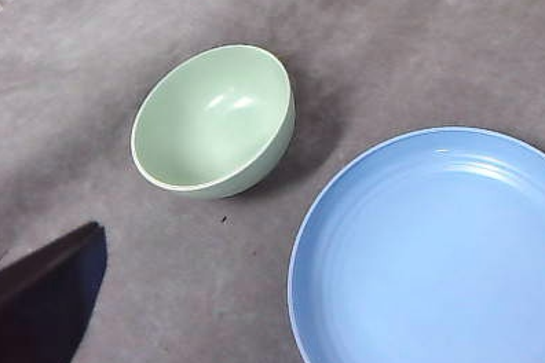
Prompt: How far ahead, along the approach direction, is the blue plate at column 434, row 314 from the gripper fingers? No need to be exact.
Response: 20 cm.

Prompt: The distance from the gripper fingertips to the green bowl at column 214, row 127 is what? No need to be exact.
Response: 42 cm.

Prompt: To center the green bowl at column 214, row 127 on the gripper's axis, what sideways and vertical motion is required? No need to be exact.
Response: 10 cm to the left / 15 cm down.

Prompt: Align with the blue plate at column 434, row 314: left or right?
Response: Right.

